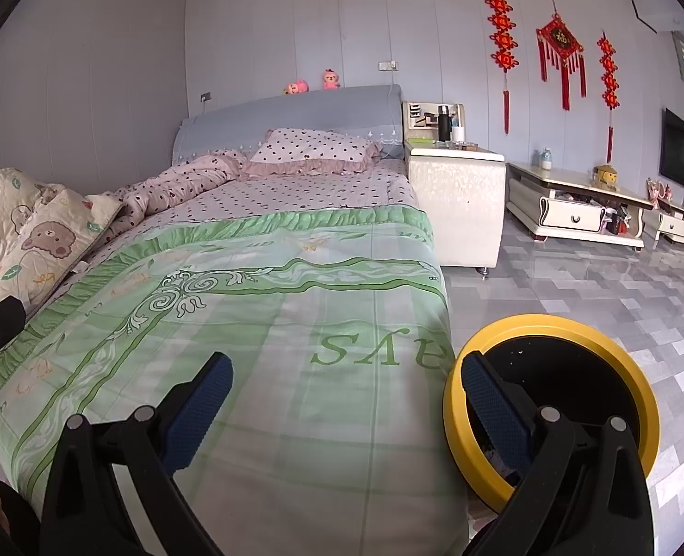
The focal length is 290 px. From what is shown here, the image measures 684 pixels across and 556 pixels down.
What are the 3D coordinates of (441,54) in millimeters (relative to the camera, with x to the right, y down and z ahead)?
(792, -1790, 1658)

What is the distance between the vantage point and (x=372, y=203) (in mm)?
889

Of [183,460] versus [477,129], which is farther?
[477,129]

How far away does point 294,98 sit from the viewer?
6.269 ft

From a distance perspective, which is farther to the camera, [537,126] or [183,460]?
[537,126]

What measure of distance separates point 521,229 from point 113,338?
2.330 metres

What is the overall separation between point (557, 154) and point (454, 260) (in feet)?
5.821

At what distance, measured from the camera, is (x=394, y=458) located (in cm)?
20.4

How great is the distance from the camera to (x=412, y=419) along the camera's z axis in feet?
0.780

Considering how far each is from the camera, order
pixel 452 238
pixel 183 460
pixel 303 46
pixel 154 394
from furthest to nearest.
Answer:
pixel 303 46 > pixel 452 238 > pixel 154 394 > pixel 183 460

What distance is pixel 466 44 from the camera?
155.6 cm

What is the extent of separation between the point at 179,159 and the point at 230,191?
1.272 m

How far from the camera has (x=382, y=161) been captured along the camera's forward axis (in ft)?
5.730

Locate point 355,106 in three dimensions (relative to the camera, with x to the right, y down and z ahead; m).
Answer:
(0.091, -1.249, 1.803)

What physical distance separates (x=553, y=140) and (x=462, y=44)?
1.143 m

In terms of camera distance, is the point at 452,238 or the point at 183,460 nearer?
the point at 183,460

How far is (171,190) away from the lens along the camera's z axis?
1279 mm

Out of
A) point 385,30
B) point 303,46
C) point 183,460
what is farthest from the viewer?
point 303,46

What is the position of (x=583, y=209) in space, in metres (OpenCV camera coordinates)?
(1.709, -0.480, 1.430)

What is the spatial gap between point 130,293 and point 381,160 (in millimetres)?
1658

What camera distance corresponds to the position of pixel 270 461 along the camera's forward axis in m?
0.208

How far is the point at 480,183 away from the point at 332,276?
988mm

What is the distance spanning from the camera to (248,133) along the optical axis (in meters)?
1.928
